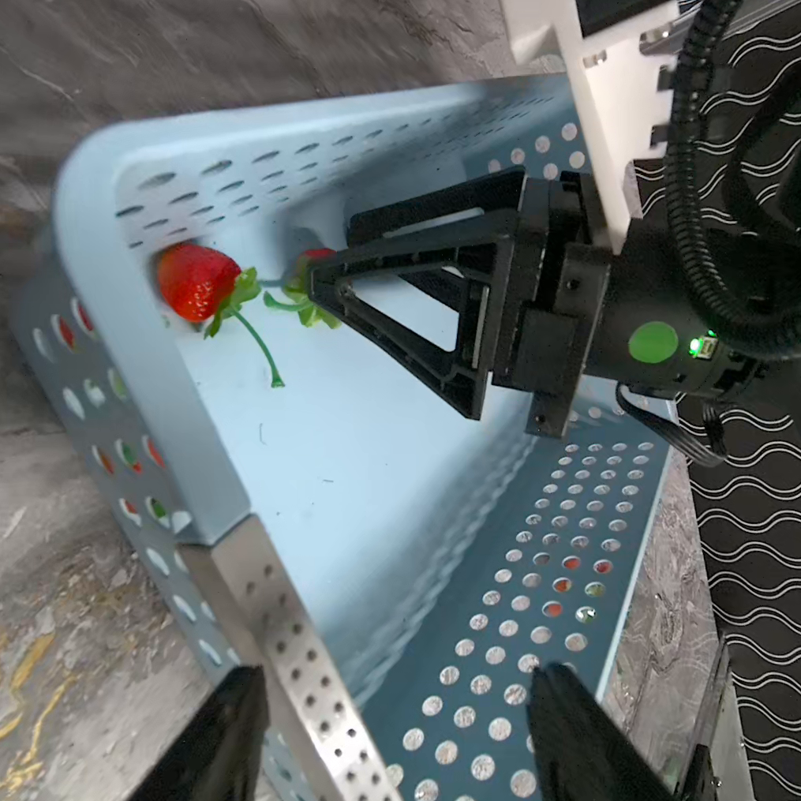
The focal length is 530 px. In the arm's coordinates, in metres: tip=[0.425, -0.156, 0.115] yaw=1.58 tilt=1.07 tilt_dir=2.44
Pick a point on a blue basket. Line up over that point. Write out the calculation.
Blue basket: at (444, 539)
Spot straight below the gripper: (336, 683)
Error right in the picture ≈ 0.150 m
Error up in the picture ≈ 0.030 m
Picture right, in the arm's axes = (cos(yaw), sin(yaw)) = (cos(1.58), sin(1.58)) = (-0.009, 1.000)
Picture up, in the arm's axes = (-sin(yaw), cos(yaw)) = (-1.000, -0.009)
Move = error right × picture right + error up × picture up = 0.150 × (-0.009, 1.000) + 0.030 × (-1.000, -0.009) = (-0.031, 0.150) m
New position = tip + move = (0.425, -0.156) + (-0.031, 0.150) = (0.394, -0.006) m
Length of the move = √((-0.031)² + 0.150²) = 0.153 m
Lined up already (within 0.02 m)? 0.153 ≥ 0.02, so no
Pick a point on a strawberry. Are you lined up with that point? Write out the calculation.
Strawberry: at (203, 282)
Spot straight below the gripper: (336, 683)
Error right in the picture ≈ -0.002 m
Error up in the picture ≈ 0.103 m
Picture right, in the arm's axes = (cos(yaw), sin(yaw)) = (cos(1.58), sin(1.58)) = (-0.009, 1.000)
Picture up, in the arm's axes = (-sin(yaw), cos(yaw)) = (-1.000, -0.009)
Move = error right × picture right + error up × picture up = -0.002 × (-0.009, 1.000) + 0.103 × (-1.000, -0.009) = (-0.103, -0.003) m
New position = tip + move = (0.425, -0.156) + (-0.103, -0.003) = (0.322, -0.159) m
Length of the move = √((-0.103)² + (-0.003)²) = 0.103 m
Lined up (within 0.02 m)? 0.103 ≥ 0.02, so no
